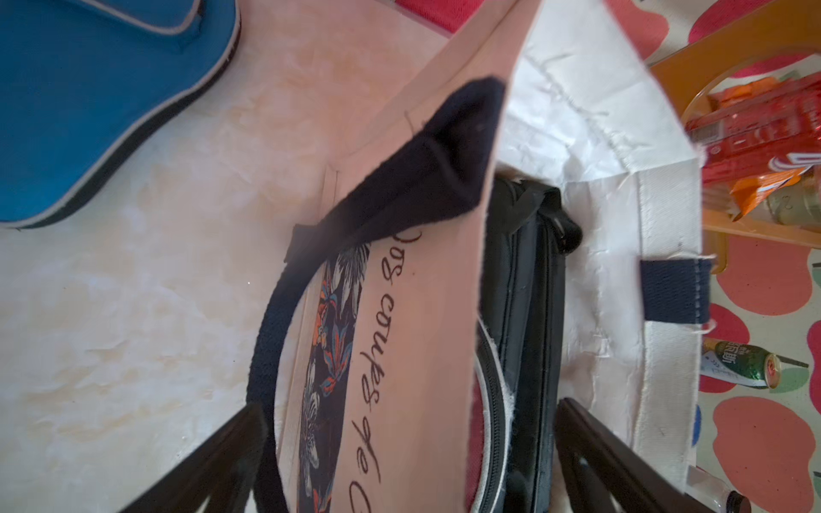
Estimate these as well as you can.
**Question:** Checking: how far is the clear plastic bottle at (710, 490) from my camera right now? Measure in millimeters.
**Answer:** 456

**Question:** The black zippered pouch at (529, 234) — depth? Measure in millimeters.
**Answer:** 196

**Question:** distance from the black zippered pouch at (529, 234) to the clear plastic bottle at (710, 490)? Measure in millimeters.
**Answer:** 601

